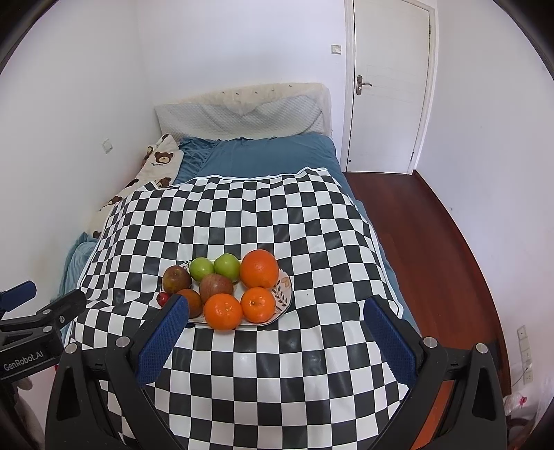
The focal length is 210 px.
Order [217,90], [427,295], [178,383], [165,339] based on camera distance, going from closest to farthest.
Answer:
1. [165,339]
2. [178,383]
3. [427,295]
4. [217,90]

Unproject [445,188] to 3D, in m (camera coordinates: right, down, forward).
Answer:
(1.641, -0.449, 1.538)

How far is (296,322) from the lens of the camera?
0.362 metres

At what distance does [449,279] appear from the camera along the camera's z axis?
1.150 metres

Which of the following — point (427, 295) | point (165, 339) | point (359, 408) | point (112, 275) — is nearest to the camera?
point (165, 339)

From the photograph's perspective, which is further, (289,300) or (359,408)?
(289,300)

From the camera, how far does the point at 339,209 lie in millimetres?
520

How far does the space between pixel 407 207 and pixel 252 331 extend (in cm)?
187.8

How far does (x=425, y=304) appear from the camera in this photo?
1.062m

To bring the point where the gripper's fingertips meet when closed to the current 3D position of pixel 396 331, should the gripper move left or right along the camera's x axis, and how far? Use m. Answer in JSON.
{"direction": "right", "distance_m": 0.050}

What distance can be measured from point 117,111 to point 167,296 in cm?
155.7

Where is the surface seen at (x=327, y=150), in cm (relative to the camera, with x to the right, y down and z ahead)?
(38.3, -61.9, 144.3)

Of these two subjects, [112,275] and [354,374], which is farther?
[112,275]

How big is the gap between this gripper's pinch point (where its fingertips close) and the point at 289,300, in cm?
27.3

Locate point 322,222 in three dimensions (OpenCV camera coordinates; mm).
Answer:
(114, -30, 502)

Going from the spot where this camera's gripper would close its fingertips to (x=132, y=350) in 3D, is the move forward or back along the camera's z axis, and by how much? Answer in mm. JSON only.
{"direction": "back", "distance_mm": 70}

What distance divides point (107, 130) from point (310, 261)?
155.6 cm

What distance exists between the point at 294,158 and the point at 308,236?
106.7cm

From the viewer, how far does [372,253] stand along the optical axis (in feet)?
1.514

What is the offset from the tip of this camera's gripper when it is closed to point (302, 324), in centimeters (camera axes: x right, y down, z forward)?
(4.8, 12.4, 22.6)

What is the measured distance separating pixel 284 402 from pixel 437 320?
126.1cm

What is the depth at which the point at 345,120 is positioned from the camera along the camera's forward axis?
1.692 meters

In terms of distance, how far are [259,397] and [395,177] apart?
239.8 centimetres

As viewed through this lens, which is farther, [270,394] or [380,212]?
[380,212]

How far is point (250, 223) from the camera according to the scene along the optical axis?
0.513 metres

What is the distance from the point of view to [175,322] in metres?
0.090

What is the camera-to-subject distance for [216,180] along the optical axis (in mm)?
628
